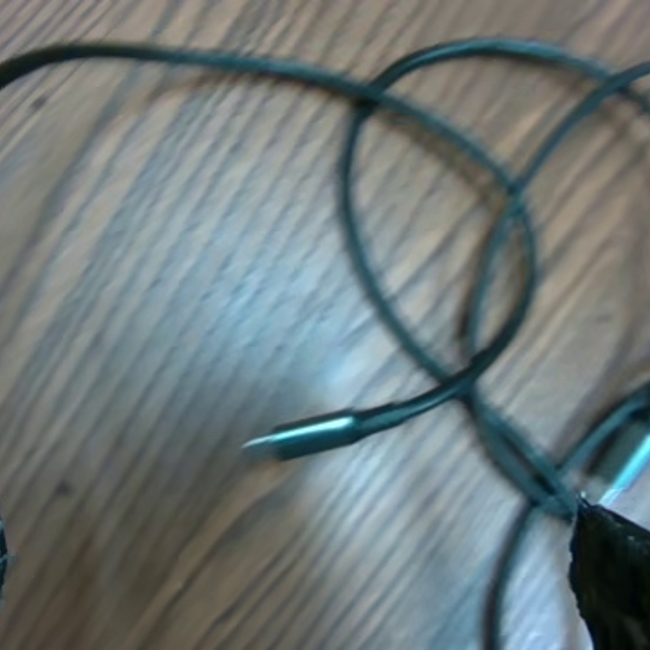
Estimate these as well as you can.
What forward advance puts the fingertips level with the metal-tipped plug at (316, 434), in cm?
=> 6.0 centimetres from the fingertips.
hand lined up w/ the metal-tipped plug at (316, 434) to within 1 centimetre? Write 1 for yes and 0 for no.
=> 0
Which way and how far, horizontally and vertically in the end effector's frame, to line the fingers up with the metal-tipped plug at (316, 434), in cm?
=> You'd move 0.6 centimetres to the right and 2.5 centimetres down.
